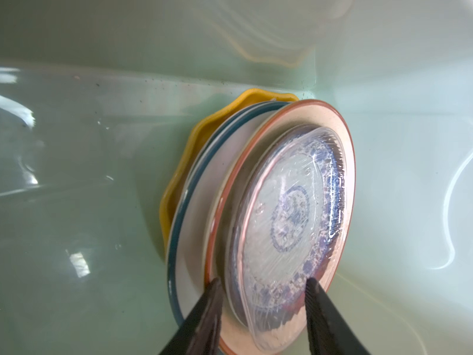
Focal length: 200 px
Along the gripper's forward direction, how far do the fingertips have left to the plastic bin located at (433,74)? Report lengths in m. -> About 0.11 metres along the axis.
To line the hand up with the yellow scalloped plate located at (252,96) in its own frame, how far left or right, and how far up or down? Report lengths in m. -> Move 0.01 metres to the left and 0.07 metres up.
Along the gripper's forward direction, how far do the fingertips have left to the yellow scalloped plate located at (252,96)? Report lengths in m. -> About 0.10 metres along the axis.
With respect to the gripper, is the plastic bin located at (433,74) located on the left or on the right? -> Right for the plastic bin located at (433,74).
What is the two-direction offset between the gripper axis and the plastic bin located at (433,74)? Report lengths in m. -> The alignment correction needed for the plastic bin located at (433,74) in the gripper's own frame is 0.14 metres to the right and 0.08 metres up.
